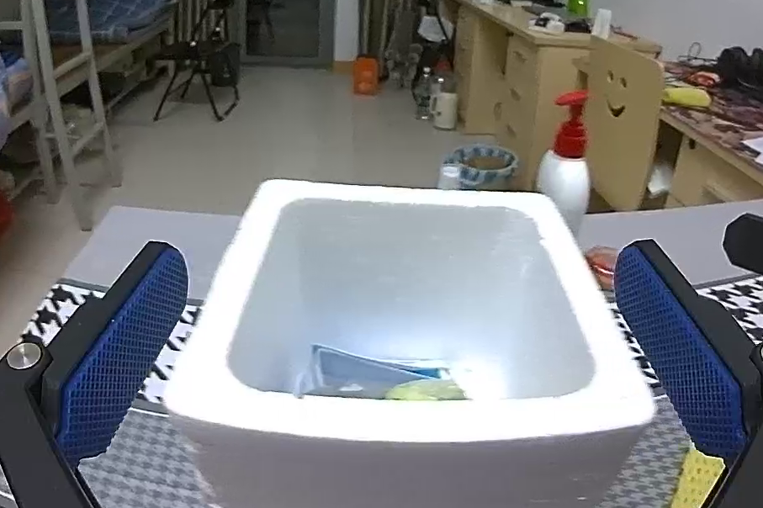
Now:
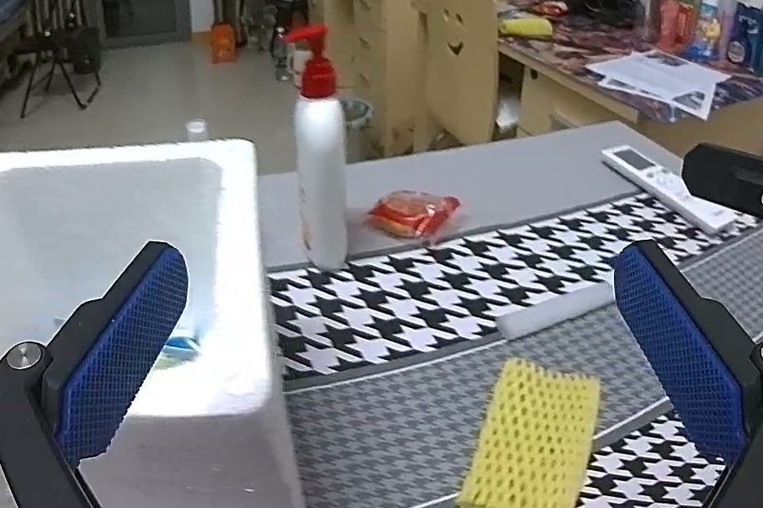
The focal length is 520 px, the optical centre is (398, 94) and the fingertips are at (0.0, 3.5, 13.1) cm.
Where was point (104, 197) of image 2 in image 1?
[395, 234]
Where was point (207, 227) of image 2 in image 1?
[497, 270]
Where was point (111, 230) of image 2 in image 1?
[397, 265]
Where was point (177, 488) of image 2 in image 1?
[518, 503]
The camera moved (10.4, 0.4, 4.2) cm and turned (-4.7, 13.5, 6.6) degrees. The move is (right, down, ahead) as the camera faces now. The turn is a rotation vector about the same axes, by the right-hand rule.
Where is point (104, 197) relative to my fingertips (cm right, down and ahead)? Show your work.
In image 1: (395, 234)
Lens distortion: too large to triangulate
Estimated depth ≈ 25.2 cm
Right of the camera ≈ -16.4 cm
Down from the camera ≈ 5.7 cm
Offset = (right, down, depth) − fingertips = (-16.4, 5.7, 25.2) − (0.0, 3.5, 13.1) = (-16.4, 2.2, 12.1) cm
Is that point where the fingertips would close? no
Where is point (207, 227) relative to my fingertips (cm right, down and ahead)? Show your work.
In image 1: (497, 270)
Lens distortion: too large to triangulate
Estimated depth ≈ 27.0 cm
Right of the camera ≈ -10.7 cm
Down from the camera ≈ 7.5 cm
Offset = (right, down, depth) − fingertips = (-10.7, 7.5, 27.0) − (0.0, 3.5, 13.1) = (-10.7, 4.0, 13.9) cm
Is that point where the fingertips would close? no
